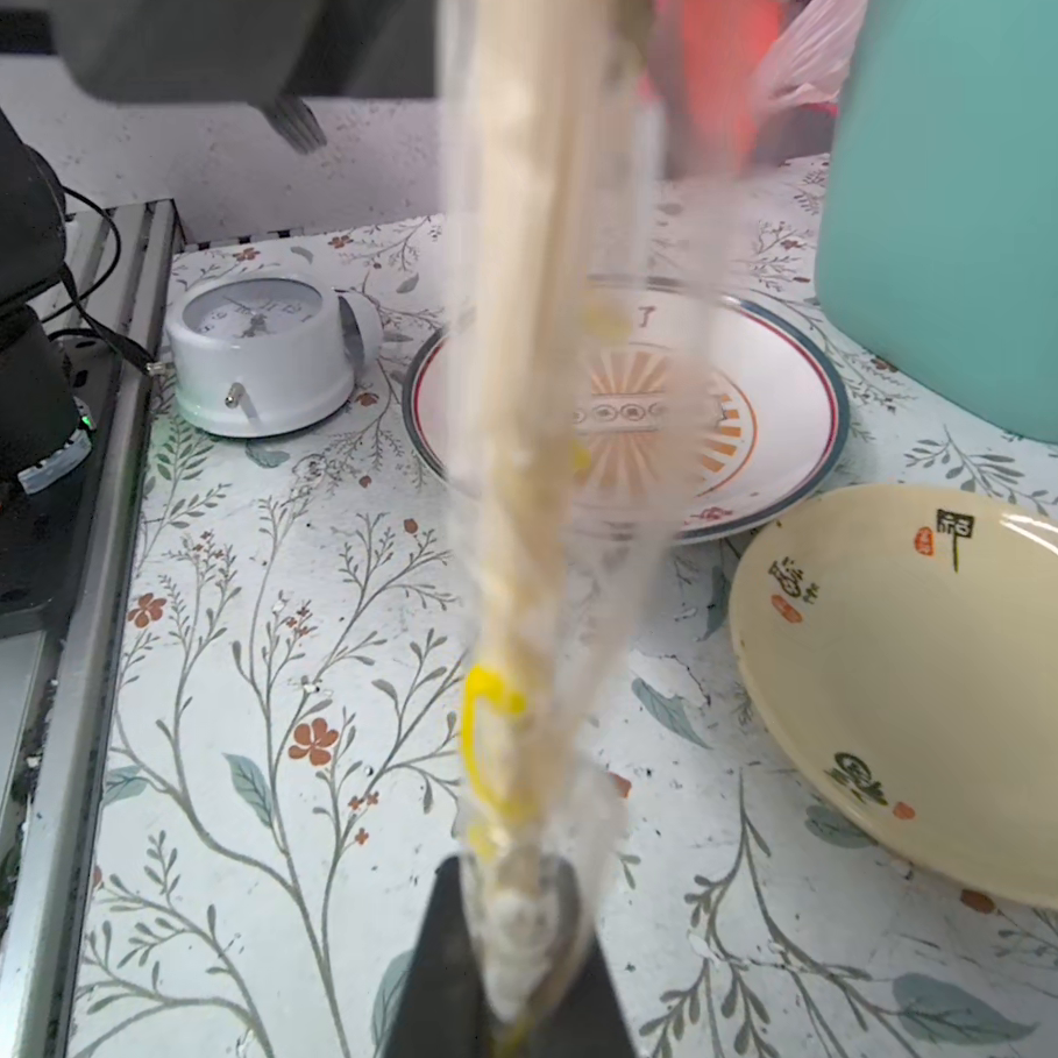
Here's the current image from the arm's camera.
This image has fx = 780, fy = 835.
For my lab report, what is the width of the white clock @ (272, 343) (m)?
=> 0.10 m
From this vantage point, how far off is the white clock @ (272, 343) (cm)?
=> 35 cm
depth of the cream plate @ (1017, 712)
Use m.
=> 0.25 m
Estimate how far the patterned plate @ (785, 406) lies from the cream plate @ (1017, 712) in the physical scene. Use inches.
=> 6 in
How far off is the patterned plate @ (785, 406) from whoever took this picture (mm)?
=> 361 mm
